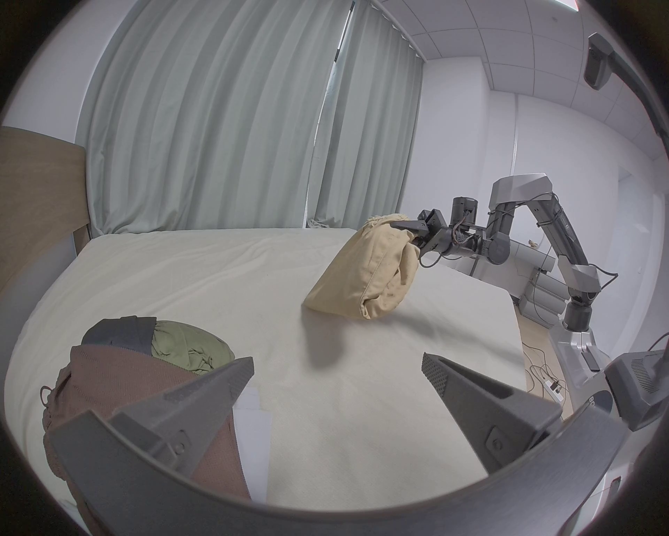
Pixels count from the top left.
Any idea how far the surface at 307,207 is from the surface at 245,394? I need it in cm. Round it. Don't use digits.
One hundred thirty-nine centimetres.
How far are the surface at 253,386 and the surface at 387,249 from each other? I need it in cm. Round it. Don't use digits.
Twenty-eight centimetres.
In this picture, how far from the camera is the surface at 245,394? I need it in cm. Round it. Don't use digits.
Nineteen centimetres.
Tell me: the surface at 253,386 or the surface at 223,388, which is nearer the camera?
The surface at 223,388.
Identify the one closer to the camera: the surface at 307,207 or the surface at 262,324.
The surface at 262,324.
how far away is the surface at 387,249 from the camera in this shot
I need it in cm. Round it. Don't use digits.
Twenty-five centimetres.
